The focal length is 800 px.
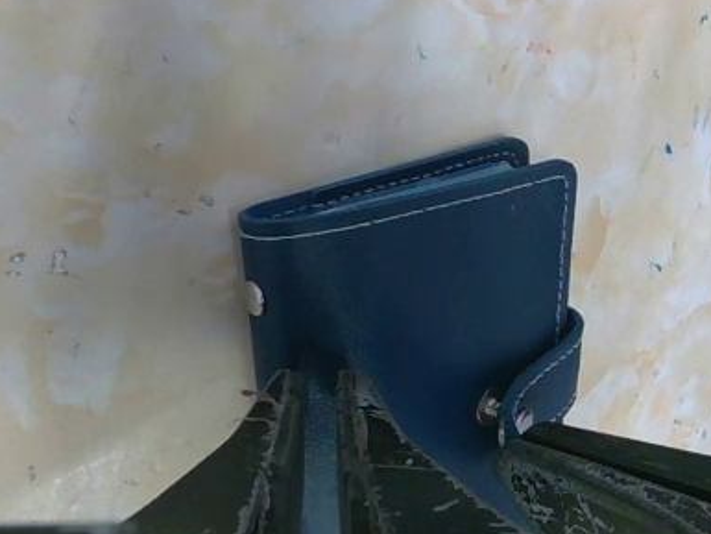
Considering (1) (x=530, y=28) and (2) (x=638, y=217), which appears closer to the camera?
(1) (x=530, y=28)

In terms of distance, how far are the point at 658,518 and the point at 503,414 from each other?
43 mm

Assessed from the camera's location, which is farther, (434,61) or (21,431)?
(434,61)

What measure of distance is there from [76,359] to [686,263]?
0.603ft

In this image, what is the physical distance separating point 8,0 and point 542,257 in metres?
0.115

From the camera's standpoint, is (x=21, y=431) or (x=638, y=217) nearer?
(x=21, y=431)

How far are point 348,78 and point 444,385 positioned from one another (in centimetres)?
6.6

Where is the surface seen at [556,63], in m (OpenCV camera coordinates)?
(0.047, -0.048, 0.191)

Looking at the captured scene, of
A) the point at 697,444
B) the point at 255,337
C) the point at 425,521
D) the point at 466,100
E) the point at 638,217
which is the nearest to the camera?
the point at 425,521

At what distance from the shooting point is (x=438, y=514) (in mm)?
85

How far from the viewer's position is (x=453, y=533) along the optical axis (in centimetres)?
8.0

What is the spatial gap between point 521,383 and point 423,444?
0.241 feet

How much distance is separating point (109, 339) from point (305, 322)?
0.036 m

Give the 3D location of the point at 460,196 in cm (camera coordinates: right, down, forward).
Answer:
(2.1, -1.4, 15.9)

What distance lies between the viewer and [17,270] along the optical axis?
0.414 ft

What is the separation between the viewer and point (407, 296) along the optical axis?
0.158 meters

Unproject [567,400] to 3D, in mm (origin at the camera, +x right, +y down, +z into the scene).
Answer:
(50, 32, 190)

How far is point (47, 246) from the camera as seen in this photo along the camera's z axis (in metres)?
0.128

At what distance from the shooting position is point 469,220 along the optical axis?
0.162 meters

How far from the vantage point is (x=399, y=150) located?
16.8 cm

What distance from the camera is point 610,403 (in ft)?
0.782

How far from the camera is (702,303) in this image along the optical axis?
0.841 feet

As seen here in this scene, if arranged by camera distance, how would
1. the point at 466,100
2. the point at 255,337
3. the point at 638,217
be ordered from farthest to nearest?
the point at 638,217 → the point at 466,100 → the point at 255,337
